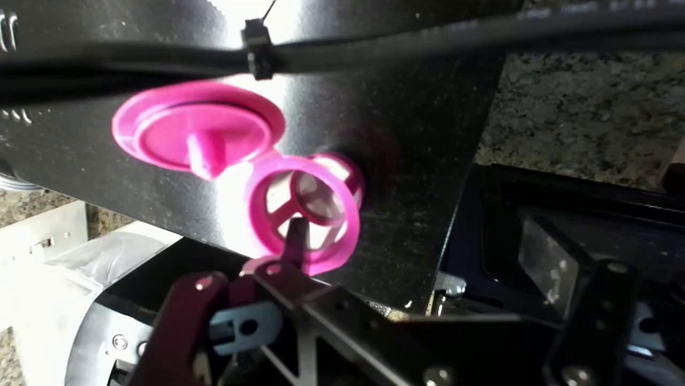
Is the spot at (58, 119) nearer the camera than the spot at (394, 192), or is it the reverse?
spot at (394, 192)
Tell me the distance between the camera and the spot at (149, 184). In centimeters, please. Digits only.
23.8
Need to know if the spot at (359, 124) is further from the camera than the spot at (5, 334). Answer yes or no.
No
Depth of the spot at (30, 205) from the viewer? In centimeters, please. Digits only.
40.8
